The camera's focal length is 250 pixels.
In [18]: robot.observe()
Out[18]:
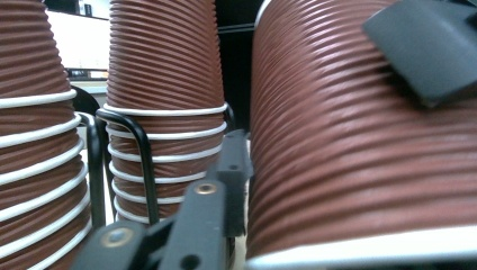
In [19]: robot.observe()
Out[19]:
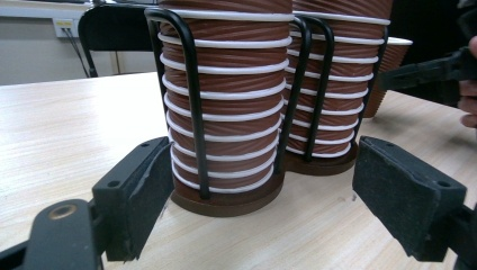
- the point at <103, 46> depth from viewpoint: 0.947 meters
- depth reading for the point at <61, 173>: 0.206 meters
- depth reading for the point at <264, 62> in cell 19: 0.142 meters
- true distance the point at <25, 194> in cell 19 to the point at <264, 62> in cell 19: 0.200 meters
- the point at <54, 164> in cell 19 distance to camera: 0.217 meters
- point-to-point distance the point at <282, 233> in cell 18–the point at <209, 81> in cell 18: 0.123 meters
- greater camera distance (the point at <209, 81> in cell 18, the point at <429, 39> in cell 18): the point at <209, 81> in cell 18
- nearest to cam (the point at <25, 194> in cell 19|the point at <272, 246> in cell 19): the point at <272, 246> in cell 19
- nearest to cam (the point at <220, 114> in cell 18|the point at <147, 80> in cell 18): the point at <147, 80> in cell 18
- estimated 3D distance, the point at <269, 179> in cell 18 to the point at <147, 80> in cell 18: 0.108 meters
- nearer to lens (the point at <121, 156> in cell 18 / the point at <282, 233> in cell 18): the point at <282, 233> in cell 18
